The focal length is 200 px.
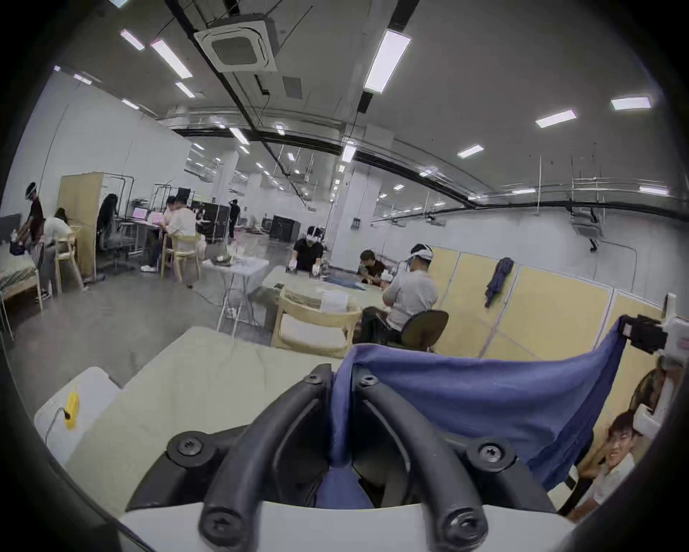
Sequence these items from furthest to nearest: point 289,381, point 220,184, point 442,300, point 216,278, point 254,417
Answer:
1. point 220,184
2. point 216,278
3. point 442,300
4. point 289,381
5. point 254,417

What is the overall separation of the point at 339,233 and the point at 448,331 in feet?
16.205

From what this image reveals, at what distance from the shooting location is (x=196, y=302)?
2.072m

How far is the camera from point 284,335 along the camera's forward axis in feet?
4.082

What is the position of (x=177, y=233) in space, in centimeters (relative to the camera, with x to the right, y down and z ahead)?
(-233.1, -61.3, 217.7)

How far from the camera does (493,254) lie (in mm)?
5868

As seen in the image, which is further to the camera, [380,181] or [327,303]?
[380,181]

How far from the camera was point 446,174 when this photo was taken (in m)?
6.359

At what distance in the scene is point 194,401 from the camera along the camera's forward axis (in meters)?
0.506

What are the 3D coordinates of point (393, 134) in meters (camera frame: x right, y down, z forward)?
(1.667, -4.865, 5.735)

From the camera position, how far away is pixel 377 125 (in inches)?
219.86

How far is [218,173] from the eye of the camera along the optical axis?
5868 mm

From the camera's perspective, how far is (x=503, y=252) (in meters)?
5.474

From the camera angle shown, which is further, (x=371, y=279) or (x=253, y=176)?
(x=253, y=176)

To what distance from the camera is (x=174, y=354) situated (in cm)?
65.8

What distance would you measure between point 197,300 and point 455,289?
321.5 centimetres

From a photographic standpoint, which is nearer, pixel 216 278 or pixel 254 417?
pixel 254 417

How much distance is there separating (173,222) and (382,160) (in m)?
5.558

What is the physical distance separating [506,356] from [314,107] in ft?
24.319

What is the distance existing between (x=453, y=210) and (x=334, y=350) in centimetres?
824.0

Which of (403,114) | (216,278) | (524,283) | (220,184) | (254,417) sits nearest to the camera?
(254,417)

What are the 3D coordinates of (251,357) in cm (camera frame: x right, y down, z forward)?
(-45.4, 38.8, 87.7)

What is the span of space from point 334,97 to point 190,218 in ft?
16.820
